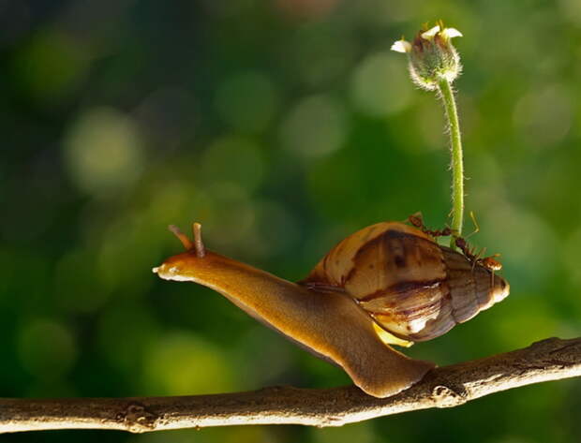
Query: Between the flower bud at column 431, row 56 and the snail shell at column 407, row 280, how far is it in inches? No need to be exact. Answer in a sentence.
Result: The snail shell at column 407, row 280 and the flower bud at column 431, row 56 are 1 inch apart.
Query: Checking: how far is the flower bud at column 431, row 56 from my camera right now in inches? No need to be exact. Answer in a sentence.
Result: The flower bud at column 431, row 56 is at a depth of 6 inches.
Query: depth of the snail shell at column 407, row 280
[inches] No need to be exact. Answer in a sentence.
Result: The snail shell at column 407, row 280 lies at roughly 6 inches from the camera.
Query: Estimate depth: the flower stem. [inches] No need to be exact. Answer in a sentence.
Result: In this image, the depth of the flower stem is roughly 6 inches.
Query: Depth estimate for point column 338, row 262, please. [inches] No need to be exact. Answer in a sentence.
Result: Point column 338, row 262 sits 6 inches from the camera.
